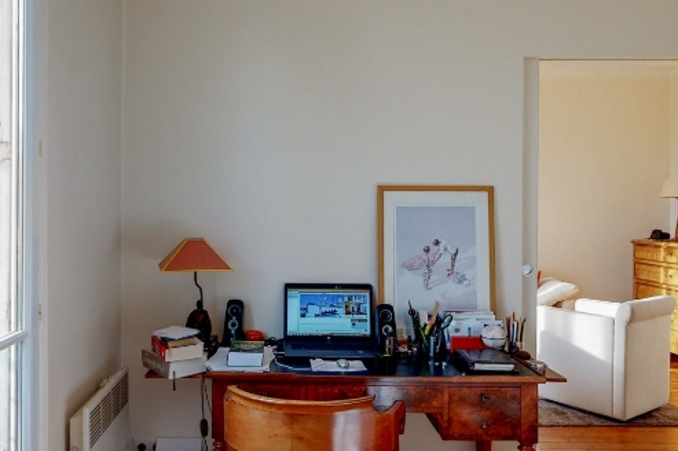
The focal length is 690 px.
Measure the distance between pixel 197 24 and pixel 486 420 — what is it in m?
2.09

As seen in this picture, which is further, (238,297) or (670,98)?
(670,98)

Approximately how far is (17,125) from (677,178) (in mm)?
6303

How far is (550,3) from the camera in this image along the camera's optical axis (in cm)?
323

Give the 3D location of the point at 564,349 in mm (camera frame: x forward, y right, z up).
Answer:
(4694, 1445, -803)

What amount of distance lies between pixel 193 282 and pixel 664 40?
7.90ft

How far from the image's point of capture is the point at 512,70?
3.22 meters

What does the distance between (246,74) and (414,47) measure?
78 cm

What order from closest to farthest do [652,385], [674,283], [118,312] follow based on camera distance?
[118,312]
[652,385]
[674,283]

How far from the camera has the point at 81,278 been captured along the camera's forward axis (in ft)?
8.24

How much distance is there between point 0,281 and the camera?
187 cm

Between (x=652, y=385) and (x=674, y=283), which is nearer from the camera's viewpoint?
(x=652, y=385)

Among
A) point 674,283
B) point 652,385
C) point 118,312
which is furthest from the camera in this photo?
point 674,283

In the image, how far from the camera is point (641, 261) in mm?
6739

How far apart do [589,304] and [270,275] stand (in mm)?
2331

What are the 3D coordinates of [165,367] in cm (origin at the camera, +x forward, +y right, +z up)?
(269, -69, -56)

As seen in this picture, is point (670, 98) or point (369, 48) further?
point (670, 98)

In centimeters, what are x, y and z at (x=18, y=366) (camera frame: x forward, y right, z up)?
(201, -96, -42)

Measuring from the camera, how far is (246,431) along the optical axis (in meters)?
2.02

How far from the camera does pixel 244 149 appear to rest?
3157 mm

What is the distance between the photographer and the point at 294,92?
3.16 metres

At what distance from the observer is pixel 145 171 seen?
10.2ft

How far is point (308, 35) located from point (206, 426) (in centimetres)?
182
